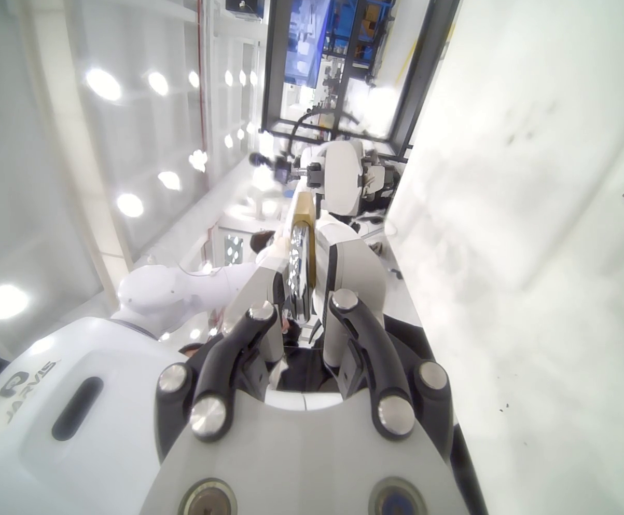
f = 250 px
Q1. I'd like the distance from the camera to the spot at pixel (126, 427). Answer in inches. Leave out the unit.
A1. 10.5

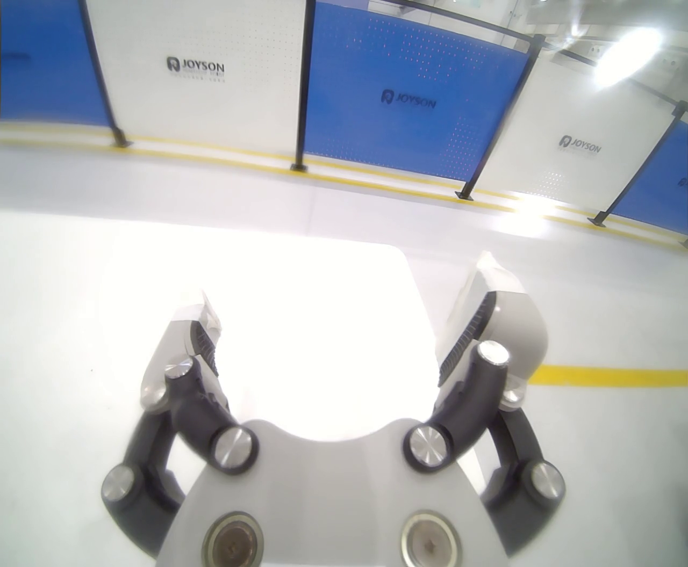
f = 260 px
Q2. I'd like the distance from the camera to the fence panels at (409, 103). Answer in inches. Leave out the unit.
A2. 68.3

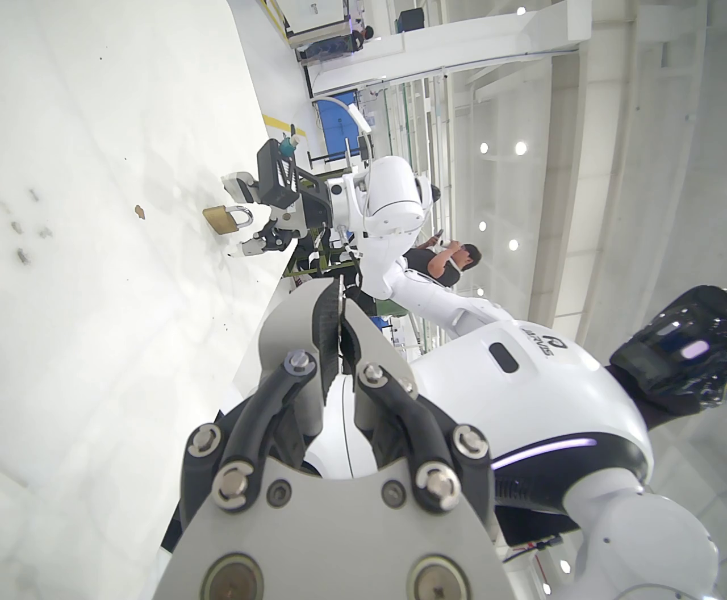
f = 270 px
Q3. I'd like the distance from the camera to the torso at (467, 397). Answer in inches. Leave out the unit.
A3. 15.5

